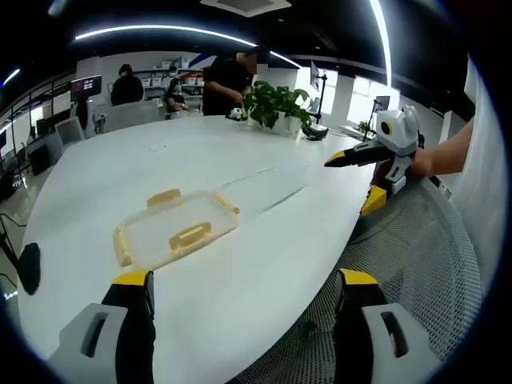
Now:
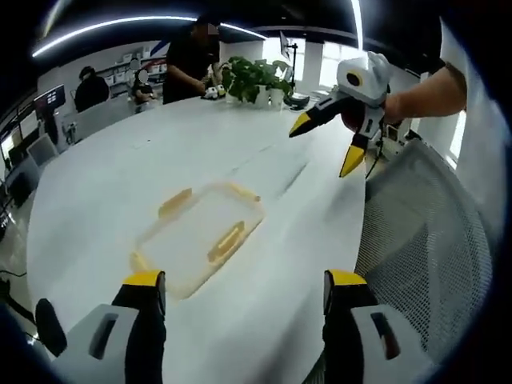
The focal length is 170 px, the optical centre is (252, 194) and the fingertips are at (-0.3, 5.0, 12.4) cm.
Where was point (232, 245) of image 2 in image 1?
[195, 240]
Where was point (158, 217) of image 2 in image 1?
[146, 206]
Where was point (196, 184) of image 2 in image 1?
[190, 189]
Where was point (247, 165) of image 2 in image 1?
[242, 181]
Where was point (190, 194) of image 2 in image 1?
[178, 193]
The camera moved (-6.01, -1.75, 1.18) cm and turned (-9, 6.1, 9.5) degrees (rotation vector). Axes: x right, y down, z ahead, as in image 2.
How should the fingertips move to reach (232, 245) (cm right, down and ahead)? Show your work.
In image 1: (195, 240)
Lens distortion: small
With the camera's turn undone = (195, 240) rotated by (9, -6.1, -9.5) degrees = (183, 224)
Disparity in x = 183 - 232 = -49 px
Pixels from centre = 183 - 252 = -69 px
Depth = (focal length * move right - pixels from centre * move ahead) / disparity = (170 * (-6.01) - (-69) * 1.18) / (-49) = (-1021.7 - (-81.42)) / (-49) = -940.28 / (-49) = 19.2 cm
Right of the camera ~ -2.4 cm
Down from the camera ~ 6.0 cm
Offset = (right, down, depth) - fingertips = (-2.4, 6.0, 19.2) - (-0.3, 5.0, 12.4) = (-2.1, 1.0, 6.8) cm
Between the fingers? no
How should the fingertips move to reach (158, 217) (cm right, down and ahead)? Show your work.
In image 1: (146, 206)
Lens distortion: too large to triangulate
Estimated depth ~ 22.2 cm
Right of the camera ~ -14.1 cm
Down from the camera ~ 3.4 cm
Offset = (right, down, depth) - fingertips = (-14.1, 3.4, 22.2) - (-0.3, 5.0, 12.4) = (-13.8, -1.6, 9.8) cm
Between the fingers? no
